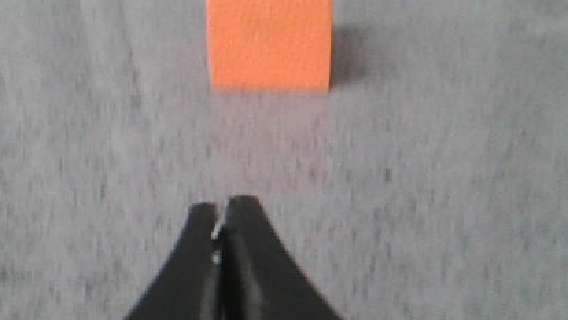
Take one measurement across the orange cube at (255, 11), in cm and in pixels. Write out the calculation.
Actual span ≈ 5.8 cm
Edges: (207, 11), (332, 11)
Span in the image = 332 - 207 = 125 px
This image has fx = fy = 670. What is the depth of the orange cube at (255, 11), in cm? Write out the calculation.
Distance = focal length * actual span / span in the image = 670 * 5.8 / 125 = 31.1 cm
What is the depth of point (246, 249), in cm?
9.3
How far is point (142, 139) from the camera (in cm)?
29.9
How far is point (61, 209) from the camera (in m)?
0.257
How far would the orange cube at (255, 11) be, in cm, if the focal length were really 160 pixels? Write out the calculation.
Distance = focal length * actual span / span in the image = 160 * 5.8 / 125 = 7.4 cm
